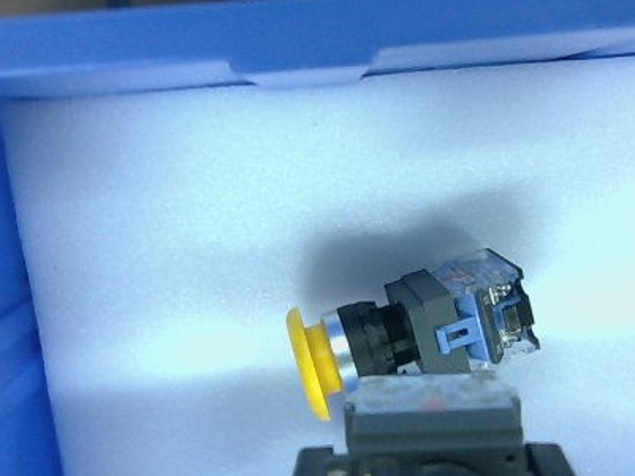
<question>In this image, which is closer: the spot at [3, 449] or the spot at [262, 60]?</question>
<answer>That would be the spot at [262, 60].</answer>
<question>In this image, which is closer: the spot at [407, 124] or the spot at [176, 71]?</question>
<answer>That would be the spot at [176, 71].</answer>
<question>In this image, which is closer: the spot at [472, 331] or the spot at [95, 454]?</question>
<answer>That would be the spot at [472, 331].</answer>
